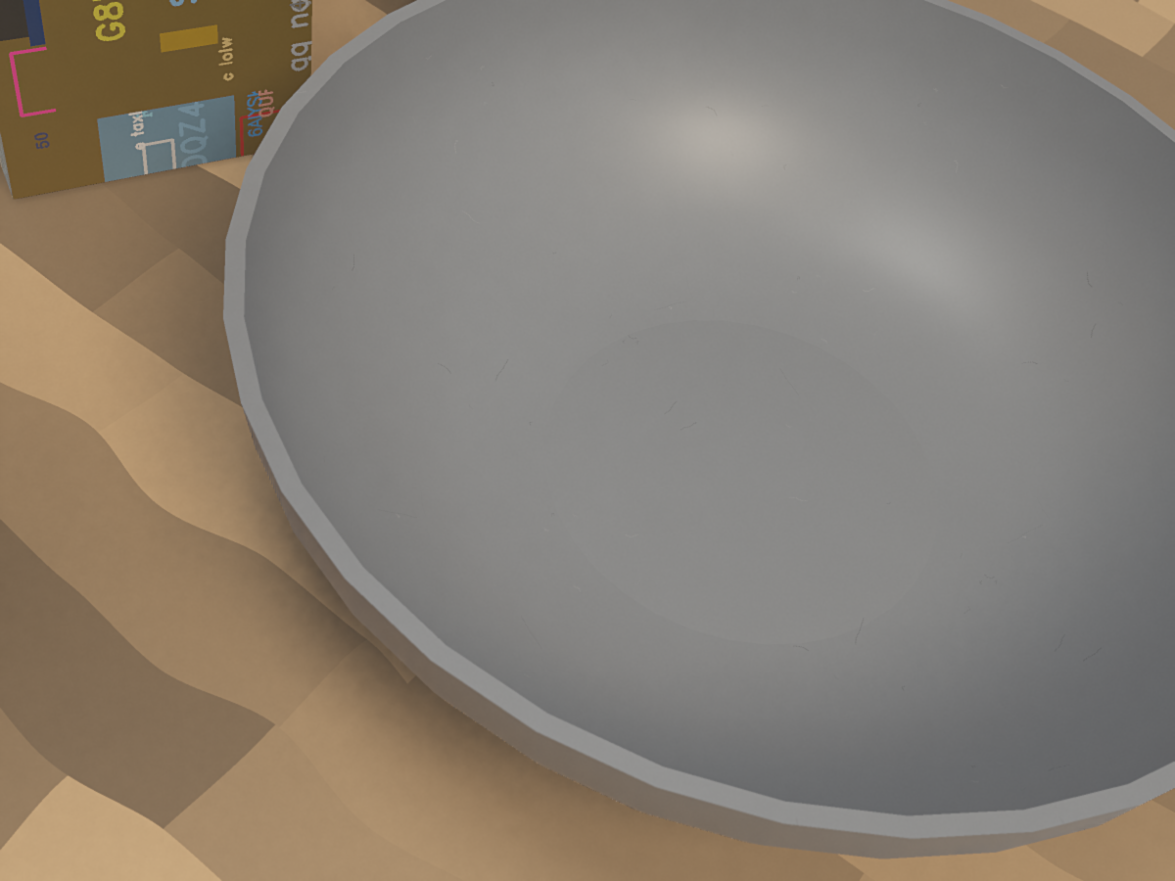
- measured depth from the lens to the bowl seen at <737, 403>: 29.2 centimeters
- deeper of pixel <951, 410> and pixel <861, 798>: pixel <951, 410>
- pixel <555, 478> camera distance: 27.4 centimeters
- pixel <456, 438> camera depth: 27.3 centimeters
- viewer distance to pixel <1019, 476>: 28.9 centimeters
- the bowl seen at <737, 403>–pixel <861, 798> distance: 9.1 centimeters
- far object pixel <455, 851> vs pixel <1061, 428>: pixel <1061, 428>
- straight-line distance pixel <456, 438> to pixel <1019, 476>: 10.9 centimeters
